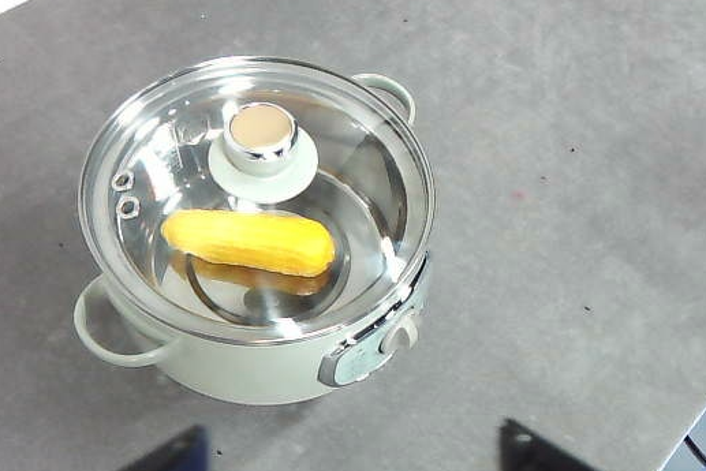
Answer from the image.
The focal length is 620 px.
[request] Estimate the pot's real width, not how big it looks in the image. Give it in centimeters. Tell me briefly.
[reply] Approximately 23.0 centimetres.
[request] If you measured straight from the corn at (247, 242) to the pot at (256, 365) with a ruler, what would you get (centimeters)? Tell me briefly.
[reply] Somewhere around 10.0 centimetres.
